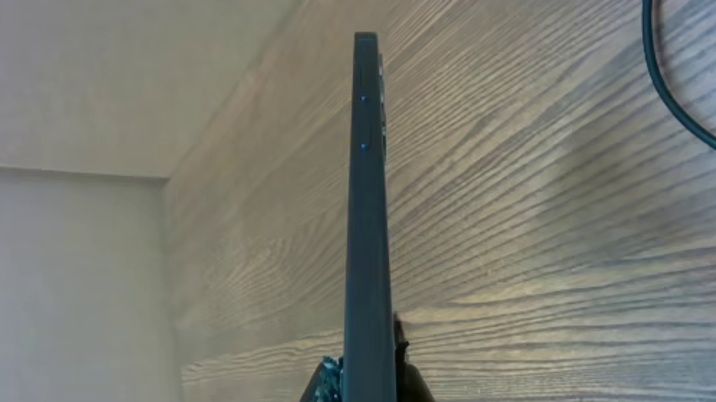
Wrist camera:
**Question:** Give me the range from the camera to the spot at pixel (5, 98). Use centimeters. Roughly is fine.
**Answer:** Approximately 65 cm

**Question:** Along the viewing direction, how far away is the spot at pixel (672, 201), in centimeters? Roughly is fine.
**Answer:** Approximately 23 cm

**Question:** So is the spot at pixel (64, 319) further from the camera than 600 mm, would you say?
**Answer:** Yes

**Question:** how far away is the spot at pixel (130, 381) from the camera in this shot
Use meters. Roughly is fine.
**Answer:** Approximately 0.90 m

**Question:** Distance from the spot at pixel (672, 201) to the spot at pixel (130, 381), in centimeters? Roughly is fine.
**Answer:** Approximately 96 cm

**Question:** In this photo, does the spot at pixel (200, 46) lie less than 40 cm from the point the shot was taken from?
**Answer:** No

